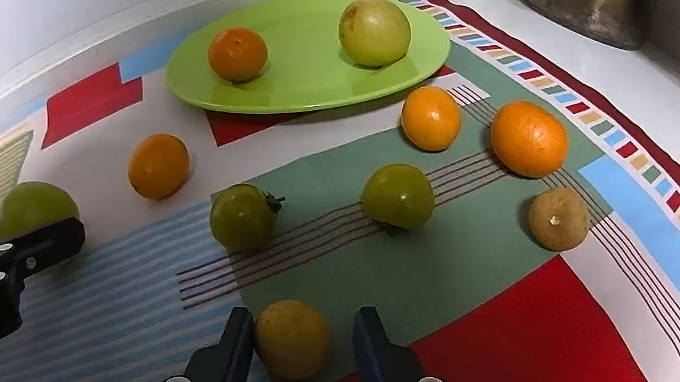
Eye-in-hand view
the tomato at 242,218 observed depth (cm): 14.2
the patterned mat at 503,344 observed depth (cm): 11.4
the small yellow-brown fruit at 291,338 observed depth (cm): 10.7
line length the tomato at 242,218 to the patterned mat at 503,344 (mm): 113
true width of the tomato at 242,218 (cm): 2.8
